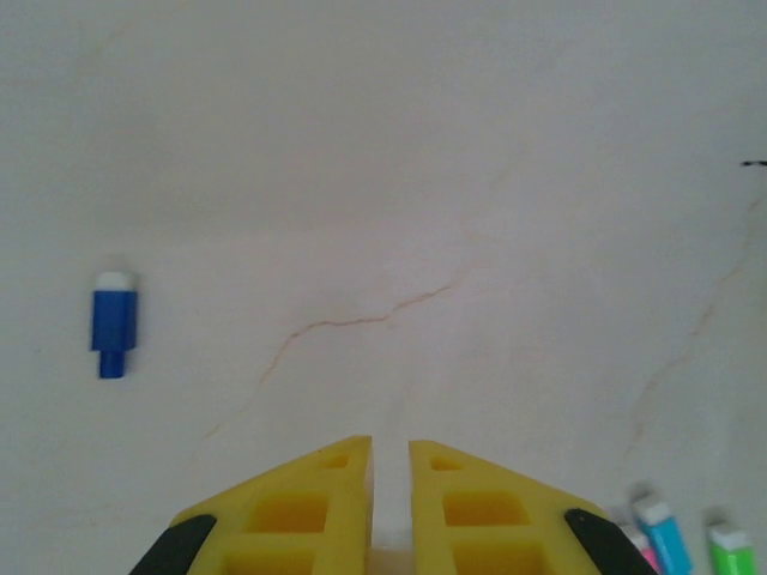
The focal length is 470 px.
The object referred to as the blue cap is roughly 4.0 cm long.
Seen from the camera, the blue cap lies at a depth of 17.4 cm.
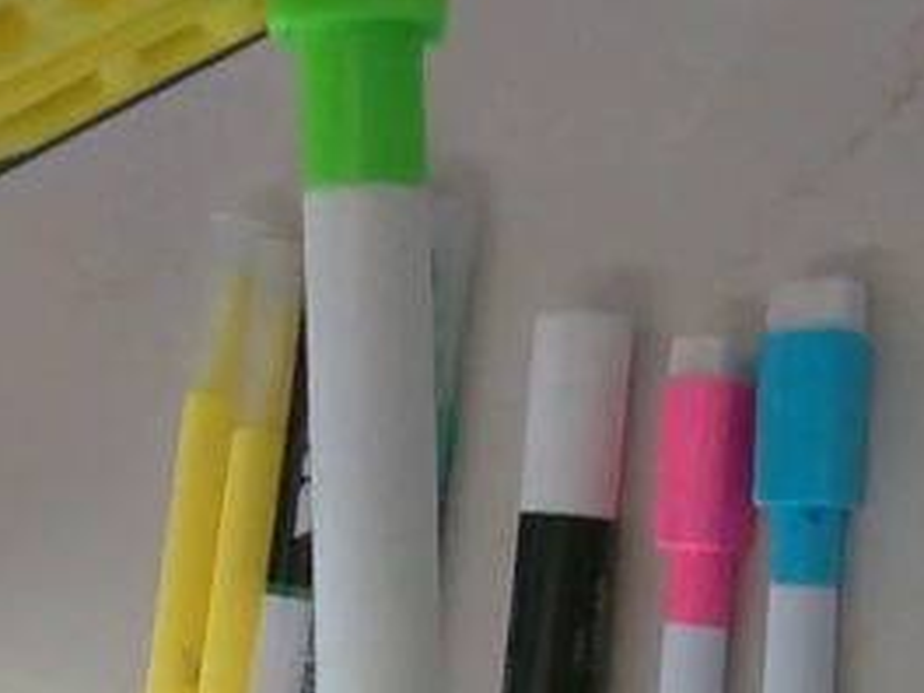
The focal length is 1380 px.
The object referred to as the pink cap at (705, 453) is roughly 4.1 cm long.
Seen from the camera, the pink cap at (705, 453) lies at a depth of 19.3 cm.
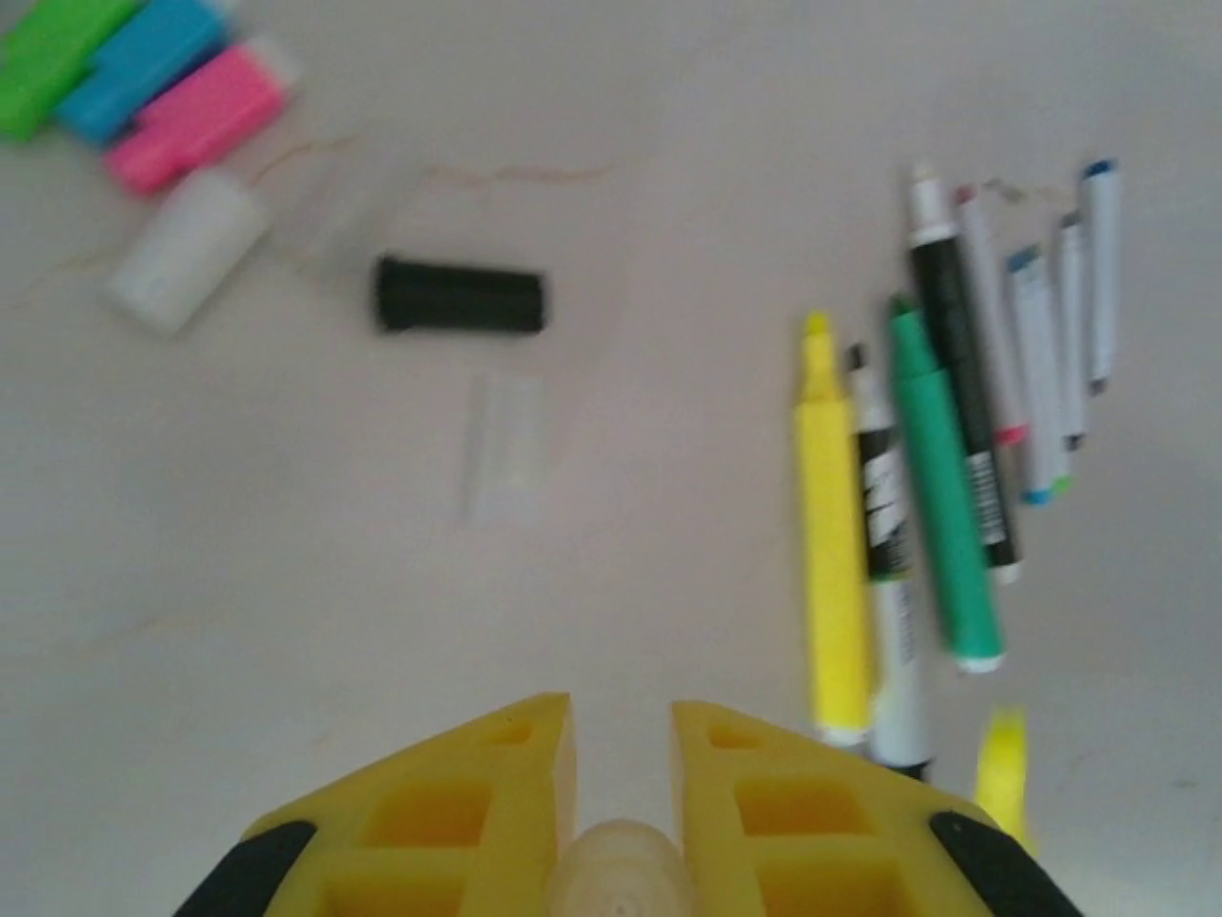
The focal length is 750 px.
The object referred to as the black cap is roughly 3.8 cm long.
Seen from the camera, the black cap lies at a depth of 16.5 cm.
